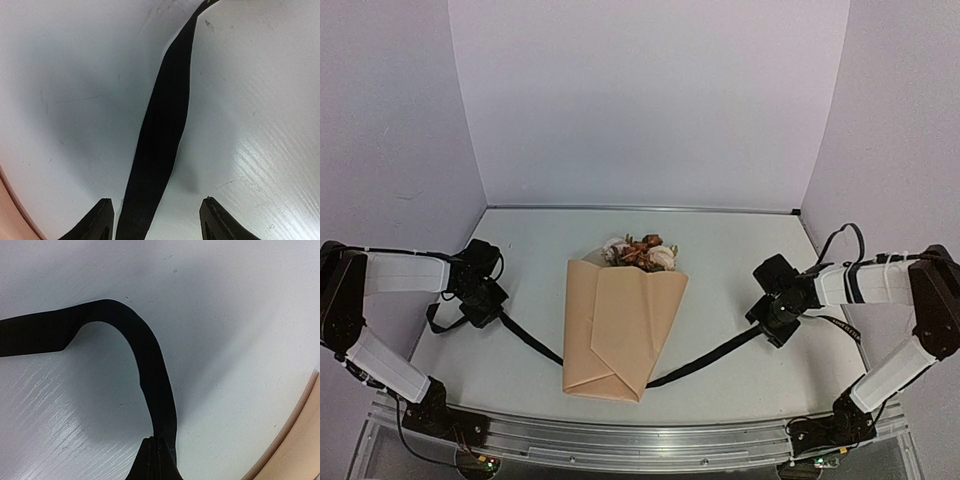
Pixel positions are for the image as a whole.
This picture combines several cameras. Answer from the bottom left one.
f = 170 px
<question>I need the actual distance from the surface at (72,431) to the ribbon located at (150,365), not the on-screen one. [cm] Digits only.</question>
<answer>7.3</answer>
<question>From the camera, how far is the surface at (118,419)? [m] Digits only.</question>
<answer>0.110</answer>
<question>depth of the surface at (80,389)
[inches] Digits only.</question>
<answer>4.0</answer>
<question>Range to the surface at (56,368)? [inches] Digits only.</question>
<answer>3.7</answer>
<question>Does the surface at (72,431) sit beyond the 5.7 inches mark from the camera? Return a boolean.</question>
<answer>false</answer>
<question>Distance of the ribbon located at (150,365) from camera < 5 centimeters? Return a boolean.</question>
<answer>false</answer>
